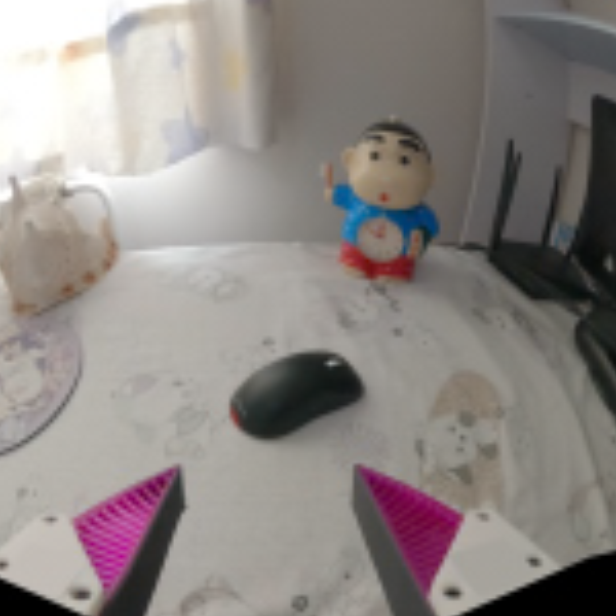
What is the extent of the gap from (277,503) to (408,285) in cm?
36.3

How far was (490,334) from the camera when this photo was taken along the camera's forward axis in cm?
43.4

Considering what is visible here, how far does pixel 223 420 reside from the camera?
306mm

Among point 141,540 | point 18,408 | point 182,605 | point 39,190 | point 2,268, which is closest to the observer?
point 141,540

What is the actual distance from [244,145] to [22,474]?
25.25 inches

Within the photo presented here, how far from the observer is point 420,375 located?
369mm

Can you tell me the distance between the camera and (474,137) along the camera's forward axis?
70.2 centimetres

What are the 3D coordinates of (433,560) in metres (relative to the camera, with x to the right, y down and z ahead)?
(0.037, 0.068, 0.077)

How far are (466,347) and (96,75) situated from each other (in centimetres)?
74.9

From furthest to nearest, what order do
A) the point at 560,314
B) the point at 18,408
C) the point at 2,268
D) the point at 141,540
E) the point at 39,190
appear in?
1. the point at 39,190
2. the point at 560,314
3. the point at 2,268
4. the point at 18,408
5. the point at 141,540

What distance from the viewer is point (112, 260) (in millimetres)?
520

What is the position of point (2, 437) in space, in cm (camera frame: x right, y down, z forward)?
(-30.2, 12.4, 24.0)

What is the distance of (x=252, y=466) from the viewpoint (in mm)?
273

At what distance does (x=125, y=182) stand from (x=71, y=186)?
0.130 m

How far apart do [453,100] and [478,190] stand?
8.77 inches

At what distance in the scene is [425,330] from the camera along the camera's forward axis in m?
0.432

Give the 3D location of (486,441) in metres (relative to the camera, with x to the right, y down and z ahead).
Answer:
(0.178, 0.125, 0.302)

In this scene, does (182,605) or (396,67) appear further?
(396,67)

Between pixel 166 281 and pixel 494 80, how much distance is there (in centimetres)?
79.9

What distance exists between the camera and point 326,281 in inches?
19.74

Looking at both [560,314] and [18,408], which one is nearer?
[18,408]

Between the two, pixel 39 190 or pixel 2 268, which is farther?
pixel 39 190

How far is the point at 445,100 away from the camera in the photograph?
65.9 centimetres
